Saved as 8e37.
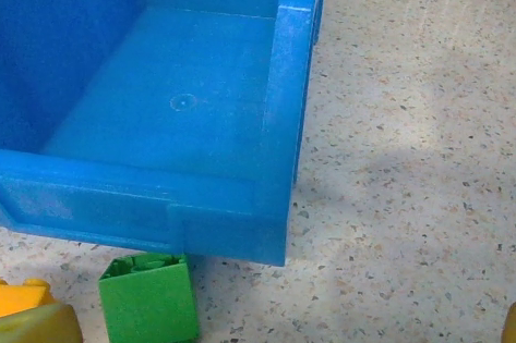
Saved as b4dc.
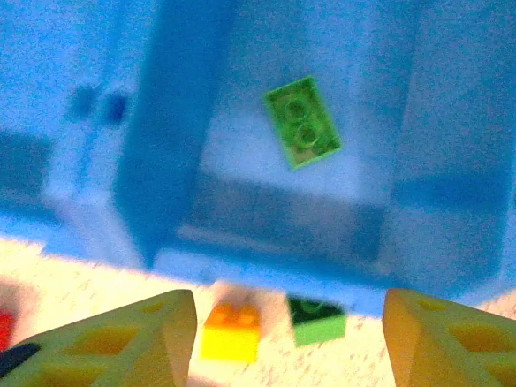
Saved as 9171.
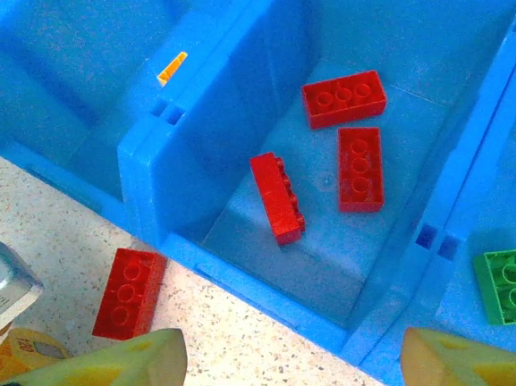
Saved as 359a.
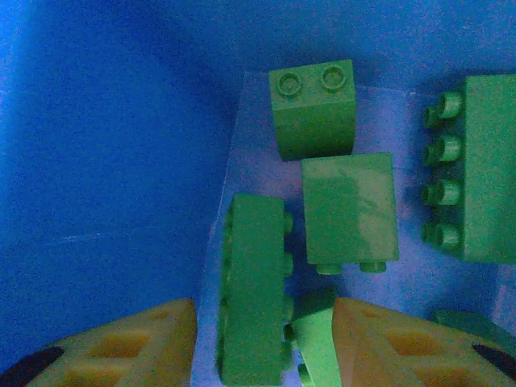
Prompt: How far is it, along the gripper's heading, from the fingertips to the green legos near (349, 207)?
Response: That'd be 3.0 cm.

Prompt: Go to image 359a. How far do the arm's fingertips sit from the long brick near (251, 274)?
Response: Something like 1.5 cm.

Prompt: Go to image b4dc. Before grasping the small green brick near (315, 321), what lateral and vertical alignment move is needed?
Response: Shift 1.6 cm right and 8.4 cm down.

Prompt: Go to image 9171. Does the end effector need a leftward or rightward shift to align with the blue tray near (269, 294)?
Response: Pretty sure it's left.

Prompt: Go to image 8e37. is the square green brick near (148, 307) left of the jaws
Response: yes

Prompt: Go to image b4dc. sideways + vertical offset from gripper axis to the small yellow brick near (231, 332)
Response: Move 3.0 cm left and 8.6 cm down to align with the small yellow brick near (231, 332).

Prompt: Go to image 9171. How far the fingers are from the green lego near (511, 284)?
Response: 20.5 cm.

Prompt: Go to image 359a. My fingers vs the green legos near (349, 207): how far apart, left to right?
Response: 3.0 cm right, roughly.

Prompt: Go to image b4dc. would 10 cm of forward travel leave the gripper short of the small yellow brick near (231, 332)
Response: no

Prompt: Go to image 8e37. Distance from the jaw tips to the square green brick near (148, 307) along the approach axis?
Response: 4.6 cm along the approach axis.

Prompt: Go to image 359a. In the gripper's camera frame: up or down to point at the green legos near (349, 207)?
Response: I'd say up.

